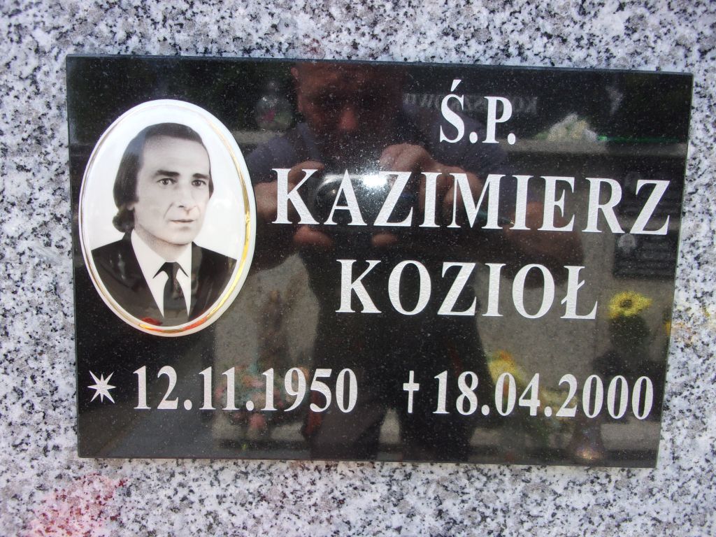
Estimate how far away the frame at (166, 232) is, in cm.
28.2
